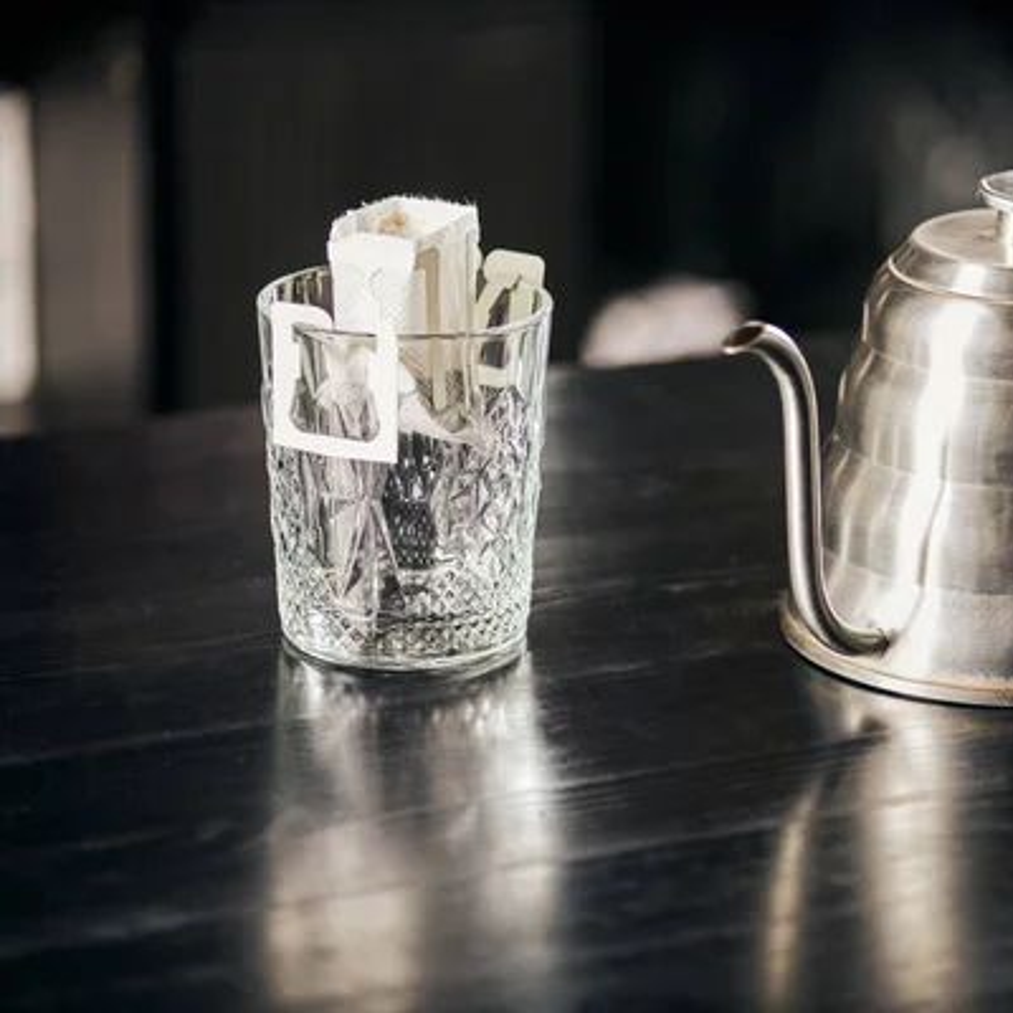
Q1. How wide does the hand have to open to take the crystal glass tumbler? Reply in plain English.
A1. The span of the crystal glass tumbler from edge to edge is 8.3 cm.

Q2. Let me know the length of the crystal glass tumbler. Reply in plain English.
A2. At full length, the crystal glass tumbler measures close to 12.7 cm.

